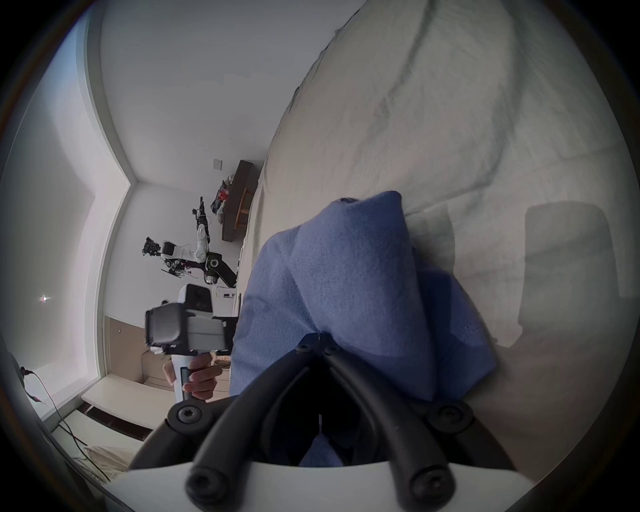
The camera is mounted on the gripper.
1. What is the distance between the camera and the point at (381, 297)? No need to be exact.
73 mm
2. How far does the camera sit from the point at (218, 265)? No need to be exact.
1676 mm
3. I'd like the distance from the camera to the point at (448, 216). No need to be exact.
74 mm
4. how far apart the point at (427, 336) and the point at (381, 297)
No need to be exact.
28 mm
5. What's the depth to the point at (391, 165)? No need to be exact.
115 mm
